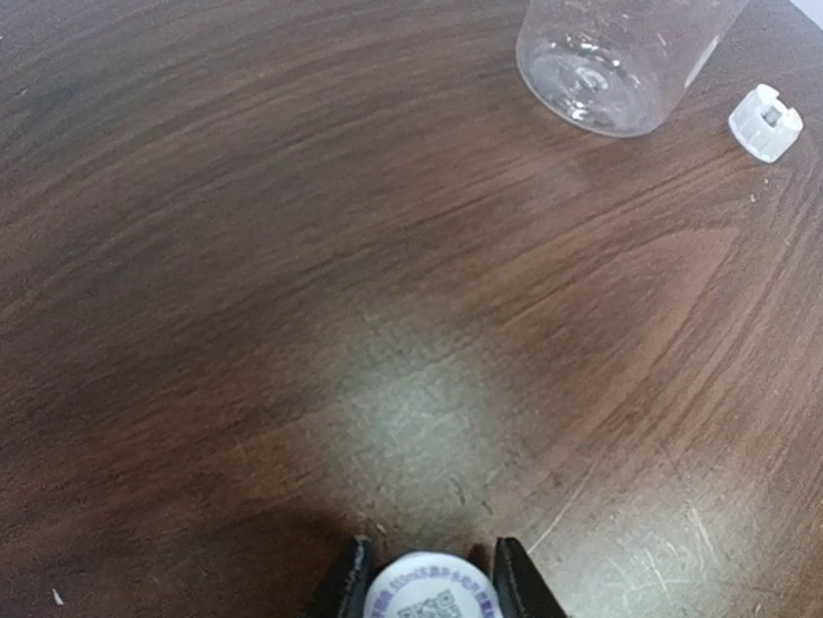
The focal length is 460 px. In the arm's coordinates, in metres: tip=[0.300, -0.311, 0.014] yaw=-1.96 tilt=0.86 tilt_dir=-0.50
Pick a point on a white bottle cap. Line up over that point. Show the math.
White bottle cap: at (434, 611)
Where the gripper would land: (432, 559)
Gap right in the picture ≈ 0.000 m
Gap up in the picture ≈ -0.010 m
Picture right, in the arm's axes = (cos(yaw), sin(yaw)) = (cos(-1.96), sin(-1.96)) = (-0.379, -0.925)
Picture up, in the arm's axes = (-sin(yaw), cos(yaw)) = (0.925, -0.379)
Move = gap right * picture right + gap up * picture up = 0.000 * (-0.379, -0.925) + (-0.010) * (0.925, -0.379) = (-0.009, 0.004) m
Target = tip + move = (0.300, -0.311) + (-0.009, 0.004) = (0.291, -0.307) m
Distance to move = sqrt((-0.009)^2 + 0.004^2) = 0.010 m
Lined up before moving (within 0.02 m)? 0.010 < 0.02, so yes
